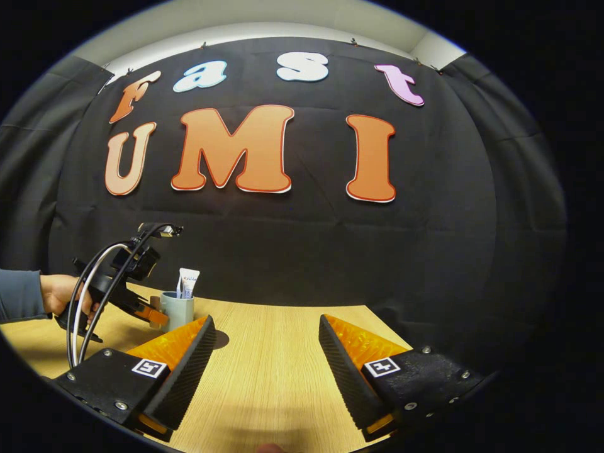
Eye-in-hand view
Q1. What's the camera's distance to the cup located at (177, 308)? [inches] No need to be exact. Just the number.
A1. 12

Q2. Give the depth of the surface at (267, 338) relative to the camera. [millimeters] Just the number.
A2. 394

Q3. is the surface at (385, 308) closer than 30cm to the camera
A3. Nope.

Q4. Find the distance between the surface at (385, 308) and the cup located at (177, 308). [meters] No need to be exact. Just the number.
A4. 0.62

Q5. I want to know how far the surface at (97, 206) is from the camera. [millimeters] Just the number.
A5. 495

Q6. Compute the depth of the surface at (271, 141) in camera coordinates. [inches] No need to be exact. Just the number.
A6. 20

